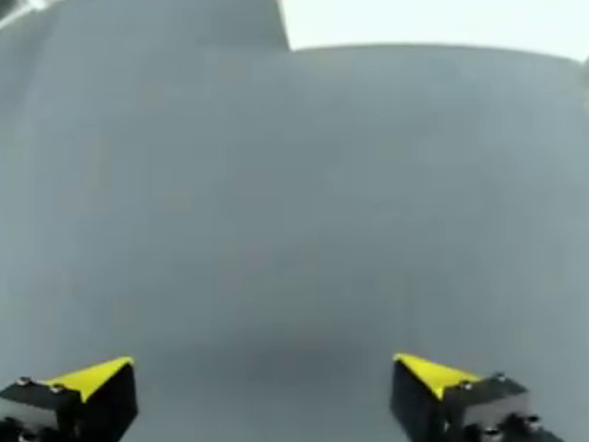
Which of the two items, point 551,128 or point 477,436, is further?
point 551,128

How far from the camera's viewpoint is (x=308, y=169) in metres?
0.289

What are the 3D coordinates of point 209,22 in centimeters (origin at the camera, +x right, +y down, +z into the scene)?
(-9.3, -23.0, 35.7)

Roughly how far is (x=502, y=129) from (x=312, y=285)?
0.228 m

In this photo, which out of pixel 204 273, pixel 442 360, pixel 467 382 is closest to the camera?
pixel 467 382

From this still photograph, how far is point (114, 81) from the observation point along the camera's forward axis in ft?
1.136

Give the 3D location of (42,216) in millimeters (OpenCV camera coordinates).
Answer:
(-261, -6, 304)

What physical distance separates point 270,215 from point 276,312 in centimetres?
7.6

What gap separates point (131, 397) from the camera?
0.330 feet

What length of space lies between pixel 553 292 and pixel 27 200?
0.527 m

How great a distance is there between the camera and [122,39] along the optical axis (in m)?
0.369

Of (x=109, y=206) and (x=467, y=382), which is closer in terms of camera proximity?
(x=467, y=382)

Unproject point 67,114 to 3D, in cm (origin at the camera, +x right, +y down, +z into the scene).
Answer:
(-26.2, -12.7, 34.1)

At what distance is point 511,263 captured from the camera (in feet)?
0.821

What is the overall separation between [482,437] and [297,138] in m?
0.269

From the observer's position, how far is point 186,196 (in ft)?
0.960

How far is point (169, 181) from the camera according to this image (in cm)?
29.9

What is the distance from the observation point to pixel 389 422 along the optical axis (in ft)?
0.738

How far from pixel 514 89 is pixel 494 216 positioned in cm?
14.8

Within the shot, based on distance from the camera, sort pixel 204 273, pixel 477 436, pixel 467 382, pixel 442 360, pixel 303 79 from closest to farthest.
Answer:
1. pixel 477 436
2. pixel 467 382
3. pixel 442 360
4. pixel 204 273
5. pixel 303 79

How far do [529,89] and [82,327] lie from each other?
1.628ft

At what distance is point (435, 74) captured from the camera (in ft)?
1.012

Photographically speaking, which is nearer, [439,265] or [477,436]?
[477,436]
